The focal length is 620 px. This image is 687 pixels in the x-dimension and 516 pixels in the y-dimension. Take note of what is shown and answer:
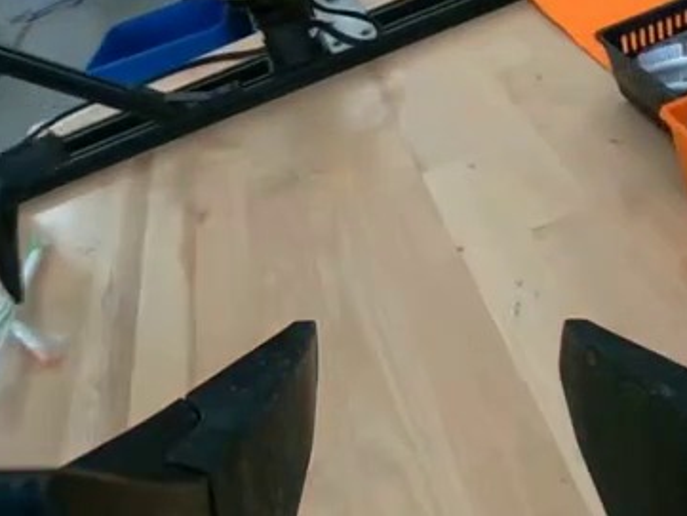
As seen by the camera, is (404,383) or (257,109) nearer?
(404,383)

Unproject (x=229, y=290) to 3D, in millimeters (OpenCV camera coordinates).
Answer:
(-82, 23, 452)

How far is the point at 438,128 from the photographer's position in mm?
500

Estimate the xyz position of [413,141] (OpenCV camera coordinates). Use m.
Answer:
(0.058, -0.095, 0.500)

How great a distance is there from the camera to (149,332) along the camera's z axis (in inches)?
17.66

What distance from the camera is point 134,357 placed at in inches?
17.18

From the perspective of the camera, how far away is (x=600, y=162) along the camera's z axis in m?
0.410

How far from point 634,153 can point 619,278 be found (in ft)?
0.364

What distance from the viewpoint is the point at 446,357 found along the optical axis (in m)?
0.347

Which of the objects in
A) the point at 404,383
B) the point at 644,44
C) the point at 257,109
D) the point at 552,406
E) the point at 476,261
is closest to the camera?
the point at 552,406

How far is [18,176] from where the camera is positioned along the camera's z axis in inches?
15.25

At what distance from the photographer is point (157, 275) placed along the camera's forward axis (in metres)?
0.494

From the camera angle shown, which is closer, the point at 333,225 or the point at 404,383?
the point at 404,383

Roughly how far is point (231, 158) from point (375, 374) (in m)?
0.302

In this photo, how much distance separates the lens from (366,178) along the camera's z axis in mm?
488

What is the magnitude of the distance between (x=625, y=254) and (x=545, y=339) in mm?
75

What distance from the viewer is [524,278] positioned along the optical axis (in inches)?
14.39

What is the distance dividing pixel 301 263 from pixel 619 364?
1.206 ft

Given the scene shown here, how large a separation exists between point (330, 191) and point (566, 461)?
0.281m

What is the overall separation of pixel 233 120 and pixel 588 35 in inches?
13.73

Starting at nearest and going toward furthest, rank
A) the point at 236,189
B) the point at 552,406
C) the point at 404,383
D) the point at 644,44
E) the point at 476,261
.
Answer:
the point at 552,406
the point at 404,383
the point at 476,261
the point at 644,44
the point at 236,189

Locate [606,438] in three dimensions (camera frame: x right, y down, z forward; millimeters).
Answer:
(38, 26, 87)

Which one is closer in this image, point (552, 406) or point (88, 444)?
point (552, 406)
